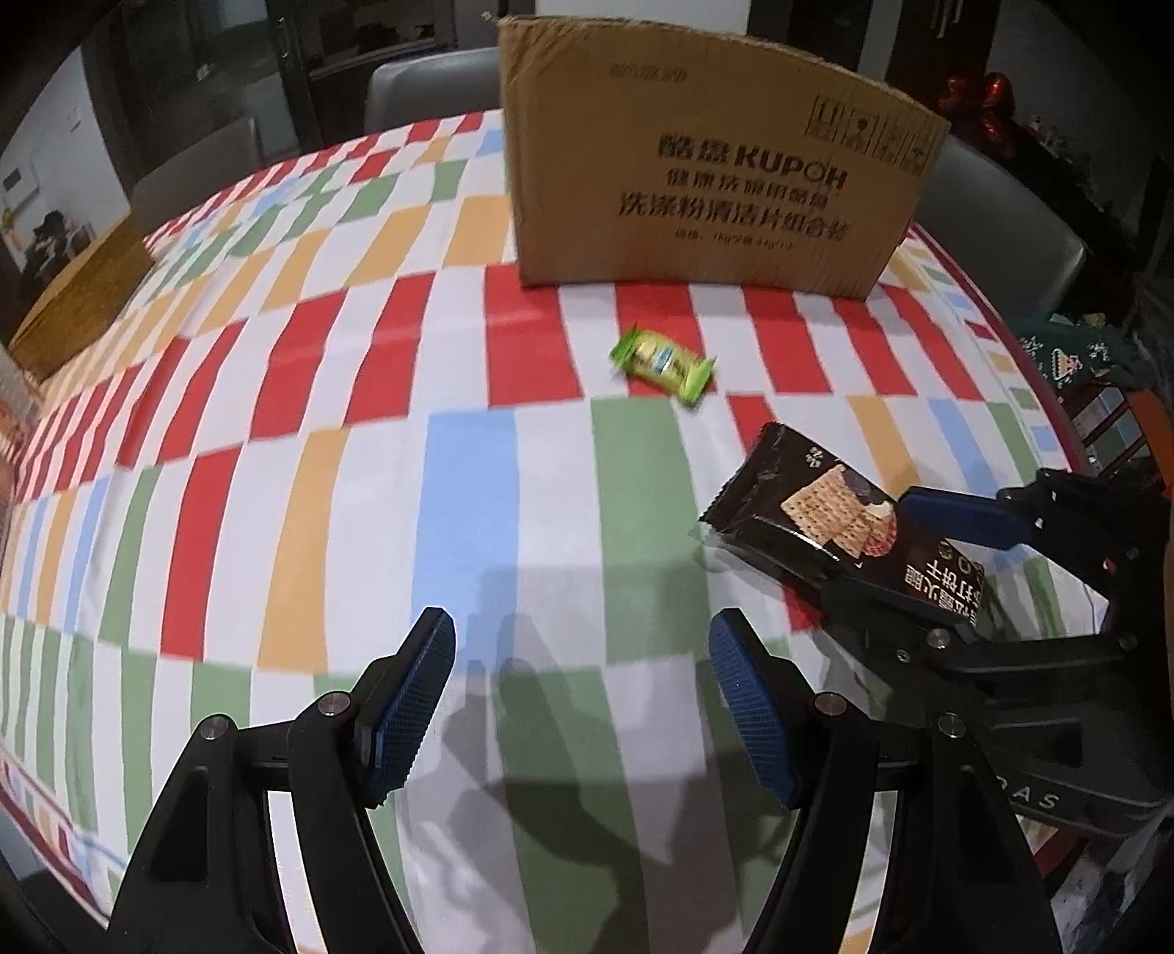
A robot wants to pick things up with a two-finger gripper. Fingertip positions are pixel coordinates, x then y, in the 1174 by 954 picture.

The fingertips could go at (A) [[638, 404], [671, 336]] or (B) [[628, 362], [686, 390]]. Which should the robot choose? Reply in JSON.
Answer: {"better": "A", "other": "too_narrow"}

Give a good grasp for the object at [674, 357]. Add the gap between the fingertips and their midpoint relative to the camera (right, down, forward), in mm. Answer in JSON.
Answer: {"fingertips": [[643, 401], [678, 339]], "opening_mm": 46, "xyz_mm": [37, -61, 201]}

